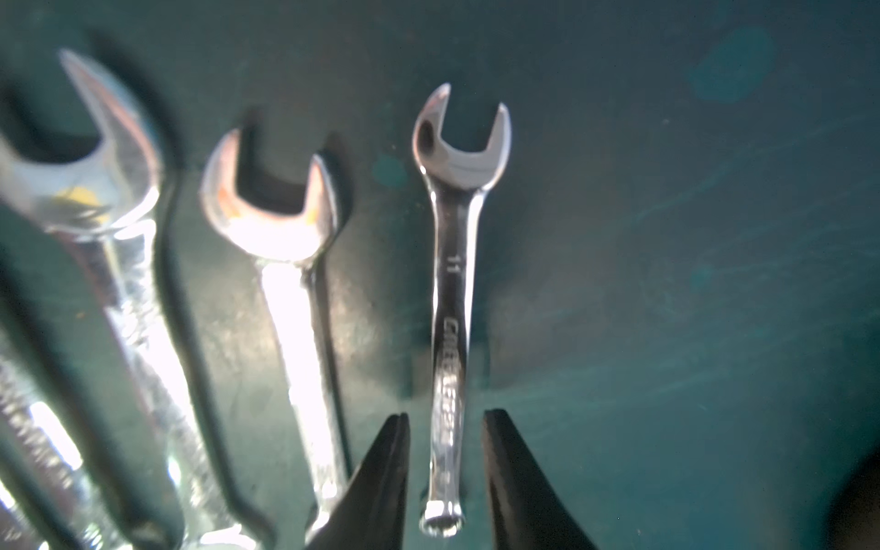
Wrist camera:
wrist camera vertical offset from the tool axis to the slim wrench near (459, 174)
Viewed through the wrist-mounted camera, the slim wrench near (459, 174) is displaced vertically from the gripper's boresight by 7.3 cm up.

how far till the fingertips are even with the slim wrench near (459, 174)
The along-axis distance from the fingertips to the slim wrench near (459, 174) works out to 1.5 cm.

